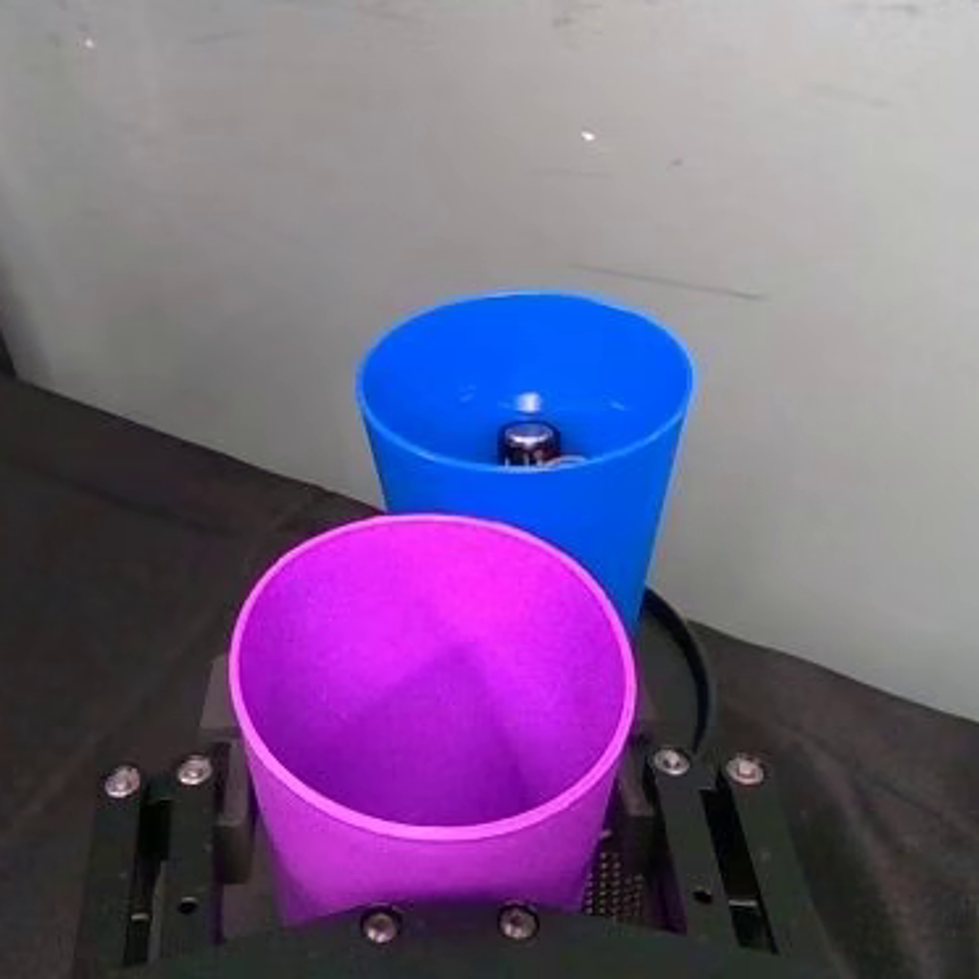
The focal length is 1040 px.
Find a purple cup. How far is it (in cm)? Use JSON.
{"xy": [435, 677], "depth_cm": 14.0}
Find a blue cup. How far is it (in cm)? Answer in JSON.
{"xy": [575, 361], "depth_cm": 20.1}
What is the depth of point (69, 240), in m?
0.96
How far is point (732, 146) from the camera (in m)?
0.57
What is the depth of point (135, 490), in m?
0.46
